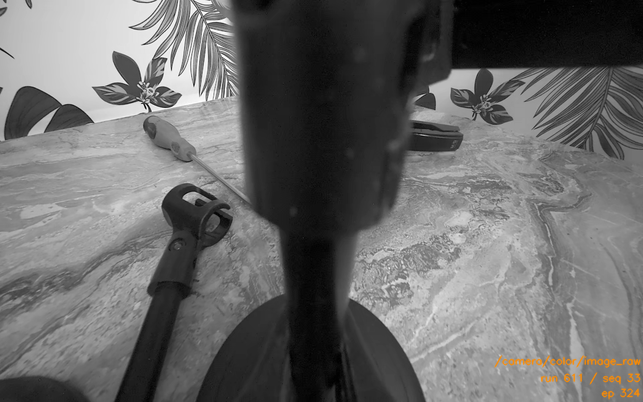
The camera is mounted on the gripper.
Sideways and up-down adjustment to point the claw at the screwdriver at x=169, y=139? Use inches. left by 7.5 in, up by 0.4 in
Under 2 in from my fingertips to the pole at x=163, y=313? no
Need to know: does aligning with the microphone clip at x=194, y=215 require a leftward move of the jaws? yes
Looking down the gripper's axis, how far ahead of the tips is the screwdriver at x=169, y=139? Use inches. 8.9 in
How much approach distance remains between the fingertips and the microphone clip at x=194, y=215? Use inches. 3.3 in
